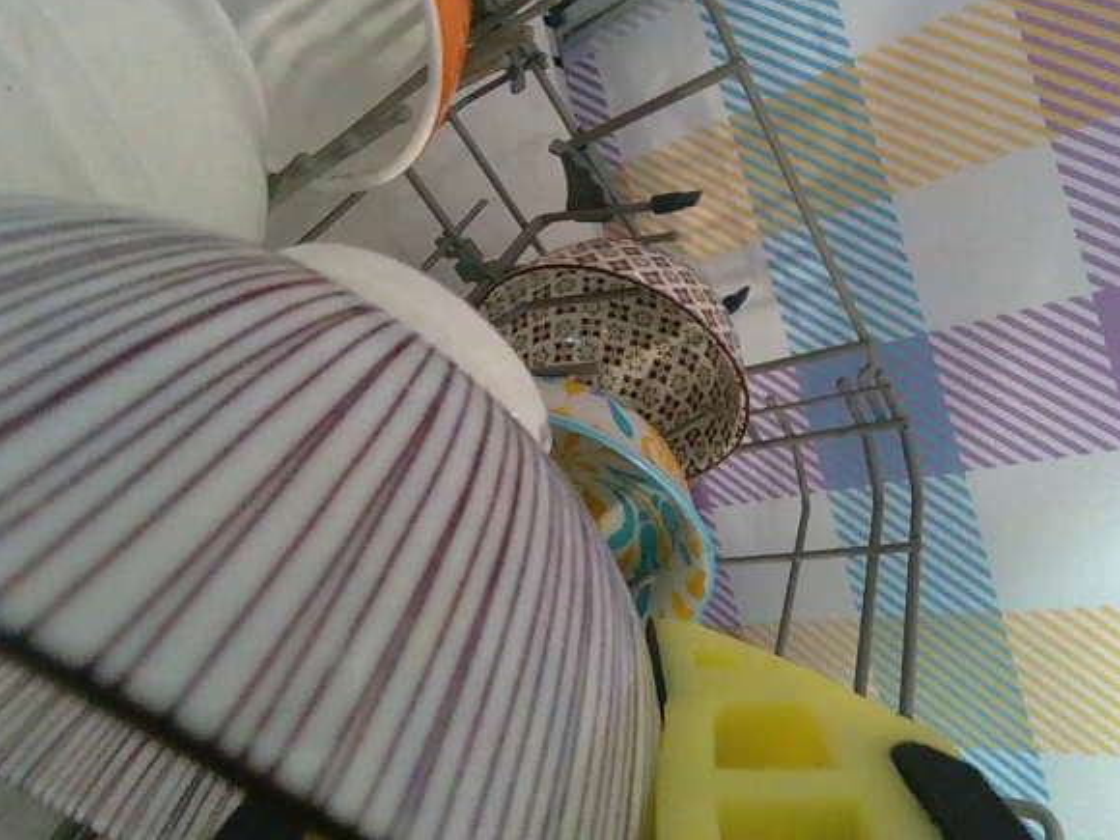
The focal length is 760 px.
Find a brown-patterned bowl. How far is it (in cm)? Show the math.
Location: (659, 333)
Endpoints: (533, 264), (747, 412)
Size in the image = sqrt((747 - 533)^2 + (412 - 264)^2) = 260 px
True size ≈ 10.1 cm
Distance from the camera = focal length * true size / size in the image = 760 * 10.1 / 260 = 29.5 cm
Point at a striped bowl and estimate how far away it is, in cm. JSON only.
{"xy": [325, 589], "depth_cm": 5.0}
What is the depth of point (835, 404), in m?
0.50
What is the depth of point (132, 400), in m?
0.05
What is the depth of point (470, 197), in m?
0.40
